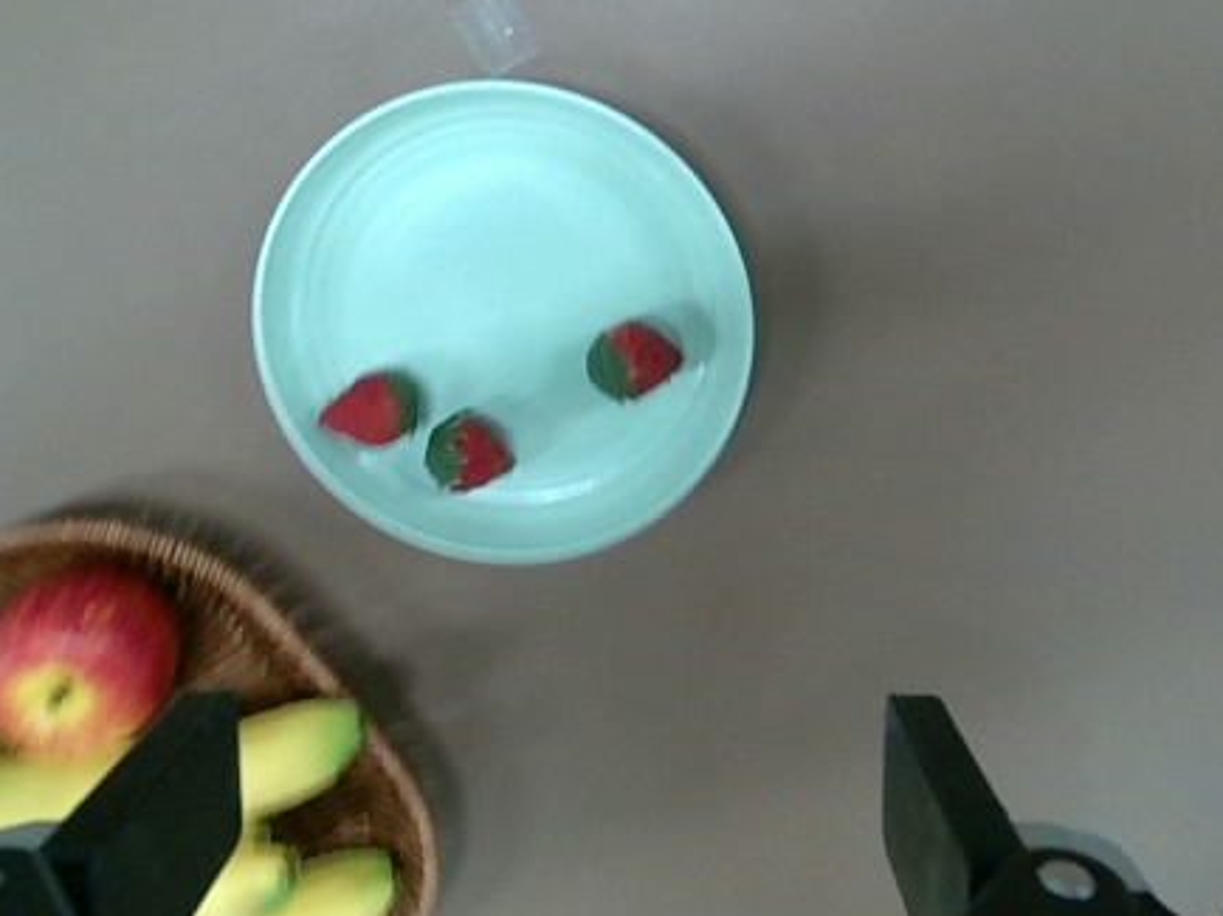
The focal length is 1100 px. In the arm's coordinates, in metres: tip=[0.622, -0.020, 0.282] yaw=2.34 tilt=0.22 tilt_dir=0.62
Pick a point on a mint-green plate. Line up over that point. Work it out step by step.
Mint-green plate: at (477, 224)
Going straight down, the gripper lands at: (631, 248)
Gap right in the picture: about -0.062 m
Gap up in the picture: about 0.010 m
Picture right, in the arm's axes = (cos(yaw), sin(yaw)) = (cos(2.34), sin(2.34)) = (-0.696, 0.718)
Picture up, in the arm's axes = (-sin(yaw), cos(yaw)) = (-0.718, -0.696)
Move = gap right * picture right + gap up * picture up = -0.062 * (-0.696, 0.718) + 0.010 * (-0.718, -0.696) = (0.036, -0.051) m
Goal = tip + move = (0.622, -0.020) + (0.036, -0.051) = (0.658, -0.071) m
Length of the move = sqrt(0.036^2 + (-0.051)^2) = 0.062 m
Lined up to begin with (within 0.02 m)? 0.062 >= 0.02, so no
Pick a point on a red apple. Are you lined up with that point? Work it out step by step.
Red apple: at (77, 658)
Going straight down, the gripper lands at: (631, 248)
Gap right in the picture: about -0.220 m
Gap up in the picture: about -0.149 m
Picture right, in the arm's axes = (cos(yaw), sin(yaw)) = (cos(2.34), sin(2.34)) = (-0.696, 0.718)
Picture up, in the arm's axes = (-sin(yaw), cos(yaw)) = (-0.718, -0.696)
Move = gap right * picture right + gap up * picture up = -0.220 * (-0.696, 0.718) + (-0.149) * (-0.718, -0.696) = (0.260, -0.054) m
Goal = tip + move = (0.622, -0.020) + (0.260, -0.054) = (0.882, -0.074) m
Length of the move = sqrt(0.260^2 + (-0.054)^2) = 0.266 m
Lined up (within 0.02 m)? 0.266 >= 0.02, so no
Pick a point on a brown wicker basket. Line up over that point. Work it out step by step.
Brown wicker basket: at (246, 644)
Going straight down, the gripper lands at: (631, 248)
Gap right in the picture: about -0.173 m
Gap up in the picture: about -0.176 m
Picture right, in the arm's axes = (cos(yaw), sin(yaw)) = (cos(2.34), sin(2.34)) = (-0.696, 0.718)
Picture up, in the arm's axes = (-sin(yaw), cos(yaw)) = (-0.718, -0.696)
Move = gap right * picture right + gap up * picture up = -0.173 * (-0.696, 0.718) + (-0.176) * (-0.718, -0.696) = (0.247, -0.002) m
Goal = tip + move = (0.622, -0.020) + (0.247, -0.002) = (0.869, -0.022) m
Length of the move = sqrt(0.247^2 + (-0.002)^2) = 0.247 m
Lined up to begin with (within 0.02 m)? 0.247 >= 0.02, so no
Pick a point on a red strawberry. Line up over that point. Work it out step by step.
Red strawberry: at (373, 412)
Going straight down, the gripper lands at: (631, 248)
Gap right in the picture: about -0.103 m
Gap up in the picture: about -0.060 m
Picture right, in the arm's axes = (cos(yaw), sin(yaw)) = (cos(2.34), sin(2.34)) = (-0.696, 0.718)
Picture up, in the arm's axes = (-sin(yaw), cos(yaw)) = (-0.718, -0.696)
Move = gap right * picture right + gap up * picture up = -0.103 * (-0.696, 0.718) + (-0.060) * (-0.718, -0.696) = (0.115, -0.032) m
Goal = tip + move = (0.622, -0.020) + (0.115, -0.032) = (0.737, -0.052) m
Length of the move = sqrt(0.115^2 + (-0.032)^2) = 0.119 m
Lined up to begin with (within 0.02 m)? 0.119 >= 0.02, so no
